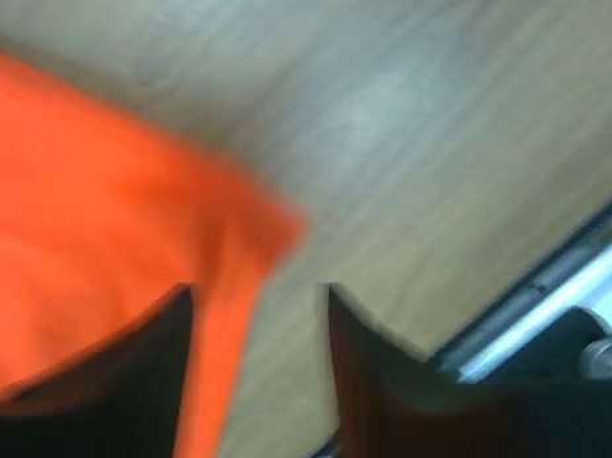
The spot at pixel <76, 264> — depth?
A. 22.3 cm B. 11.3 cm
A. 22.3 cm
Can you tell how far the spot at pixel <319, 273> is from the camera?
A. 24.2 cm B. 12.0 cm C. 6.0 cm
A. 24.2 cm
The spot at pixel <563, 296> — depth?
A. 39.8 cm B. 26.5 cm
B. 26.5 cm
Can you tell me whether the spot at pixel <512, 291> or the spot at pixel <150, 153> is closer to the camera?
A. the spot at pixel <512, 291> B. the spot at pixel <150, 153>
B. the spot at pixel <150, 153>
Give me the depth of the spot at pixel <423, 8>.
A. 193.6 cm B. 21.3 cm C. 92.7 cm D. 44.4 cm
B. 21.3 cm
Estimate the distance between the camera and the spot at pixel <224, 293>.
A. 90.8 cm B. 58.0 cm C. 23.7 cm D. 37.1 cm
C. 23.7 cm
